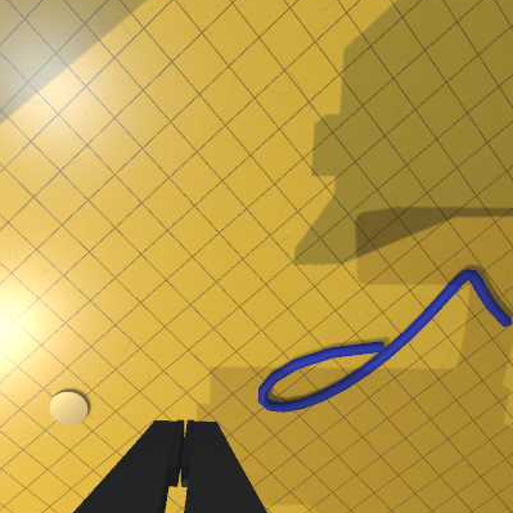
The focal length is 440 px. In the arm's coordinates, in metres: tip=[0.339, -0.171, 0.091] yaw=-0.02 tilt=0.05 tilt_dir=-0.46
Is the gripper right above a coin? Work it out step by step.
Coin: at (68, 406)
Where the gripper would land: (191, 331)
Error right in the image ≈ -0.058 m
Error up in the image ≈ -0.038 m
Image right, in the arm's axes = (cos(yaw), sin(yaw)) = (cos(-0.02), sin(-0.02)) = (1.000, -0.020)
Image up, in the arm's axes = (-sin(yaw), cos(yaw)) = (0.020, 1.000)
Move = error right · image right + error up · image up = -0.058 · (1.000, -0.020) + (-0.038) · (0.020, 1.000) = (-0.059, -0.037) m
Target = tip + move = (0.339, -0.171) + (-0.059, -0.037) = (0.280, -0.208) m
Distance to move = √((-0.059)² + (-0.037)²) = 0.070 m
Lined up (within 0.02 m)? 0.070 ≥ 0.02, so no
